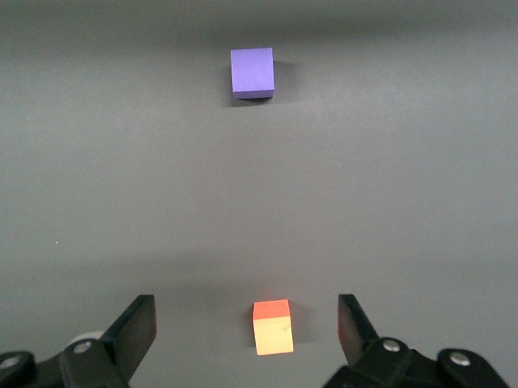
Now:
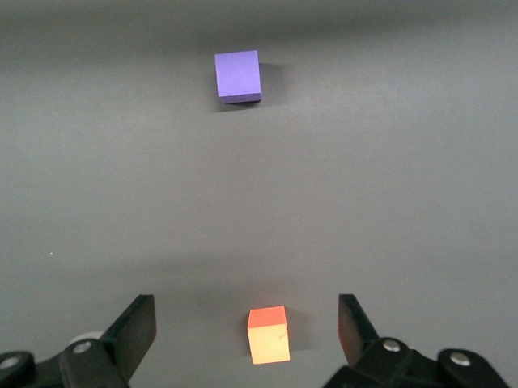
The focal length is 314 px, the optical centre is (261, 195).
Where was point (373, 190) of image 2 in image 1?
[378, 188]
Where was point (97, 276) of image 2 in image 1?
[102, 267]
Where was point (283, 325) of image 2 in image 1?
[287, 317]
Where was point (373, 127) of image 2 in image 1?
[380, 127]
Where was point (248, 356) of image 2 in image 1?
[253, 348]
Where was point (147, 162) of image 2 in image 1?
[157, 155]
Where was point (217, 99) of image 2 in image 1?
[230, 94]
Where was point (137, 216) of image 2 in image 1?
[146, 207]
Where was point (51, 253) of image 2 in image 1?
[56, 242]
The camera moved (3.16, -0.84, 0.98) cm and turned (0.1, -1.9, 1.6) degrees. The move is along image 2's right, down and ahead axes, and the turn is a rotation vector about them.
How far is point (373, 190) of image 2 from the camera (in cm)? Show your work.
Same point in image 1: (378, 188)
Lens distortion: small
Without the rotation = (378, 188) rotated by (-0.1, 1.9, -1.6) degrees = (390, 185)
Disparity in x = 390 − 373 = 17 px
Pixels from centre = 390 − 261 = 129 px
Depth = (focal length × move right − pixels from centre × move ahead) ÷ disparity = (314 × 3.16 − 129 × 0.98) ÷ 17 = (992.24 − 126.42) ÷ 17 = 865.82 ÷ 17 = 50.9 cm
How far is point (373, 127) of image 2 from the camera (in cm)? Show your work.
Same point in image 1: (380, 127)
Lens distortion: small
Without the rotation = (380, 127) rotated by (-0.1, 1.9, -1.6) degrees = (390, 123)
Disparity in x = 390 − 373 = 17 px
Pixels from centre = 390 − 261 = 129 px
Depth = (focal length × move right − pixels from centre × move ahead) ÷ disparity = (314 × 3.16 − 129 × 0.98) ÷ 17 = (992.24 − 126.42) ÷ 17 = 865.82 ÷ 17 = 50.9 cm
